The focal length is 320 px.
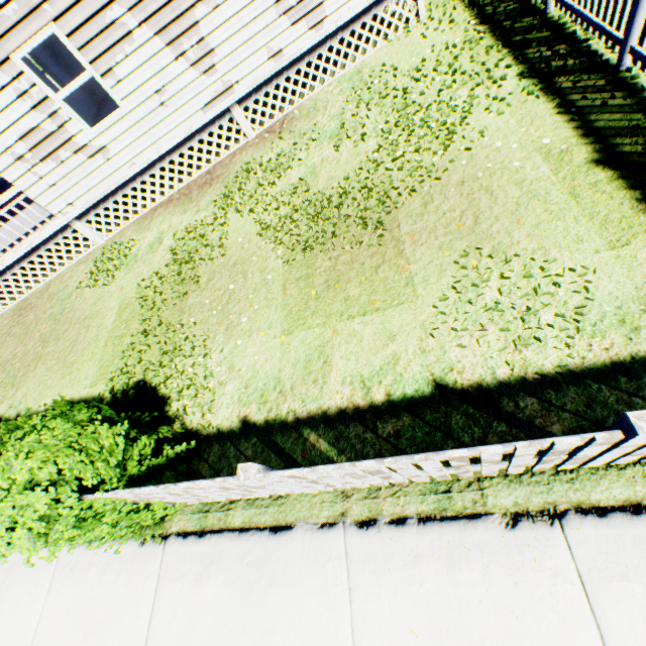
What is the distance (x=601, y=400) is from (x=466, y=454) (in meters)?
1.85

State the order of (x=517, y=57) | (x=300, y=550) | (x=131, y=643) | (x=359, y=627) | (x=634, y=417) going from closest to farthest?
(x=634, y=417), (x=359, y=627), (x=300, y=550), (x=131, y=643), (x=517, y=57)

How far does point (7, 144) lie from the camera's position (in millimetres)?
6762

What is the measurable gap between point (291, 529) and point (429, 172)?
17.2 feet

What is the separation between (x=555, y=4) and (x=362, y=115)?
12.2 feet

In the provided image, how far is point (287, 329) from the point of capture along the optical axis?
4727mm

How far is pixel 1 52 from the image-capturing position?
5859mm

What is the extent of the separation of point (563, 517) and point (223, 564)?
10.5 ft

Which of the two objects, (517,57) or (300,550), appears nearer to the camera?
(300,550)

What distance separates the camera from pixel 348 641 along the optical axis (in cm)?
267

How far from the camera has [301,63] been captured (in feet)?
25.1

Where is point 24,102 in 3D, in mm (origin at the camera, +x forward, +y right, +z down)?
(6410, -5919, -4377)

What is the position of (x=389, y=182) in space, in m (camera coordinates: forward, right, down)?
(5.36, 1.10, -2.33)

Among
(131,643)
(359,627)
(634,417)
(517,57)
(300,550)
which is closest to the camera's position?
(634,417)

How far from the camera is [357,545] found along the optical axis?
9.77 feet

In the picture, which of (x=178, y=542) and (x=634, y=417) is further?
(x=178, y=542)

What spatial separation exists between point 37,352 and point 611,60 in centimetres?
1196

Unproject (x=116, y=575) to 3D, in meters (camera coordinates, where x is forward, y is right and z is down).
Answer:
(3.79, -2.42, 2.97)

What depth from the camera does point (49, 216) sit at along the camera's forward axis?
8867 mm

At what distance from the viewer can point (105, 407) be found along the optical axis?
3.26m

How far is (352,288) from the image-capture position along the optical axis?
4613 mm

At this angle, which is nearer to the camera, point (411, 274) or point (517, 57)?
point (411, 274)

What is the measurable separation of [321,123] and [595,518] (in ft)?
26.2
